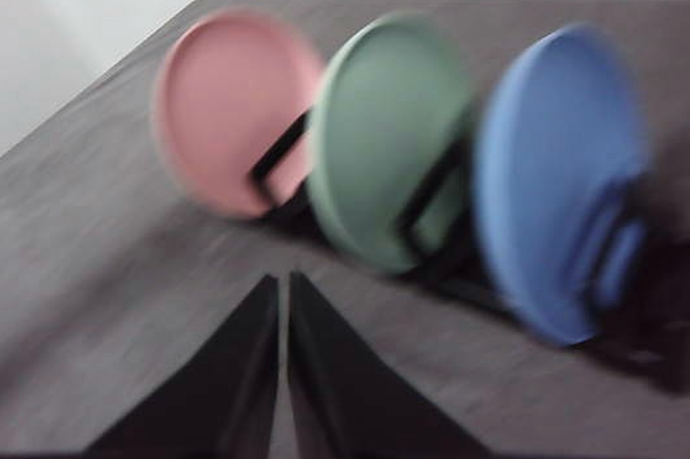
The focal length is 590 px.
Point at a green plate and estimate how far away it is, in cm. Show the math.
Position in the image: (394, 97)
Endpoints: (341, 250), (424, 21)
Apparent size = √((424 - 341)² + (250 - 21)²) = 244 px
Actual size ≈ 18.9 cm
Distance = focal length · actual size / apparent size = 590 · 18.9 / 244 = 45.7 cm
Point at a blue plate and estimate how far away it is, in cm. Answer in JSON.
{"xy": [560, 154], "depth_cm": 40.0}
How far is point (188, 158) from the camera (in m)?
0.54
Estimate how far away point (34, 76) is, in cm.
163.5
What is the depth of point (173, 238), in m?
0.64
